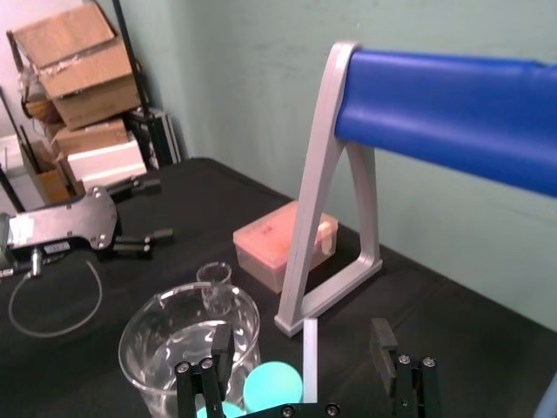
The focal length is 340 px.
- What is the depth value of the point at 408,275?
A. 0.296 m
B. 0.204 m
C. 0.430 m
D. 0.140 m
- C
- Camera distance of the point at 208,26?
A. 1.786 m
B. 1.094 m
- B
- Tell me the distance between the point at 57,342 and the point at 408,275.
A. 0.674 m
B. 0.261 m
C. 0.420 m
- C
